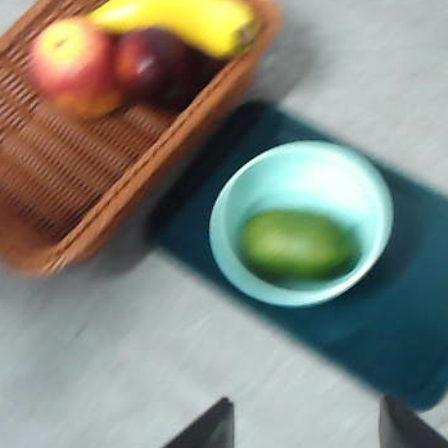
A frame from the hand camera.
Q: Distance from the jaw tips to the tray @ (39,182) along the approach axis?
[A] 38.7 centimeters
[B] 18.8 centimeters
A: [A]
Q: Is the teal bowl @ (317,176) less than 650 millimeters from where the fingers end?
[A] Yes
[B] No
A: [A]
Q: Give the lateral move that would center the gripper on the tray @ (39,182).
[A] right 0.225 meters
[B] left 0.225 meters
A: [B]
